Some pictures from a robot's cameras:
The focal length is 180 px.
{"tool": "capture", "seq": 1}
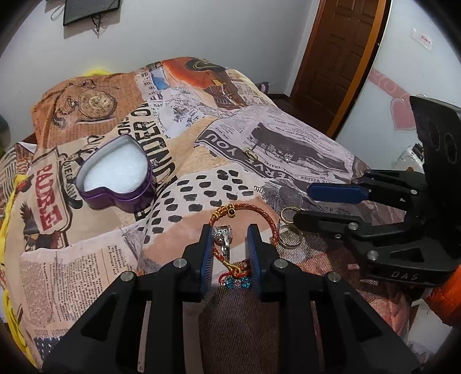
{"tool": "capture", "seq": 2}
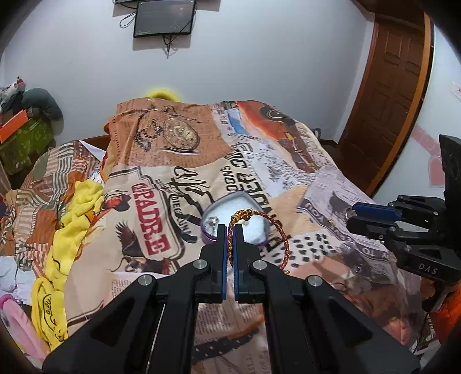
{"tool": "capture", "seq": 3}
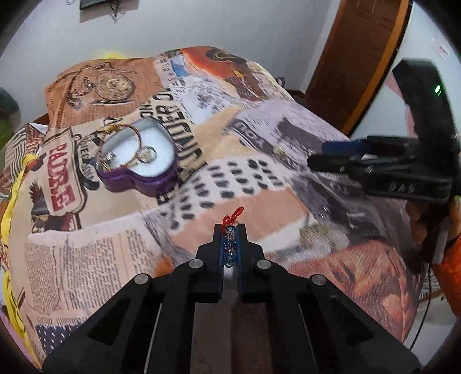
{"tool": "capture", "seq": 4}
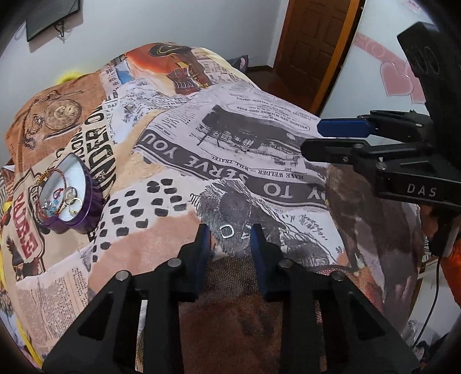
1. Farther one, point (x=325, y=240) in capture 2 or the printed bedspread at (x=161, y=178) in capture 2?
The printed bedspread at (x=161, y=178) in capture 2.
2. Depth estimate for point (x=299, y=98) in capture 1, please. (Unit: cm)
180.7 cm or so.
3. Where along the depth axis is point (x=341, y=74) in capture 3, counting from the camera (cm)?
About 131.2 cm from the camera.
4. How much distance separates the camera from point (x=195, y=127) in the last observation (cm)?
Depth: 20.9 cm.
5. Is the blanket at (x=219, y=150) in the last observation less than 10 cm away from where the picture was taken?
No
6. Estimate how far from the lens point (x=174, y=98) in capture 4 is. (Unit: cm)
Somewhere near 26.8 cm.
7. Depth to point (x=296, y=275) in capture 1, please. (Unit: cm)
Looks like 6.6 cm.
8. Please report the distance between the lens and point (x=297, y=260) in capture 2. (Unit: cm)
Somewhere near 20.6 cm.
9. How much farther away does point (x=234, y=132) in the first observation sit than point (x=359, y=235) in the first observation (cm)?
I'd say 15.9 cm.
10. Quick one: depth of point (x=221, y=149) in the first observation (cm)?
About 20.7 cm.
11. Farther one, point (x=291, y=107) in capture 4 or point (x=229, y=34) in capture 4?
It would be point (x=229, y=34) in capture 4.
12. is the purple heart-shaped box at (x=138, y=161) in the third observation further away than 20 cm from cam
No
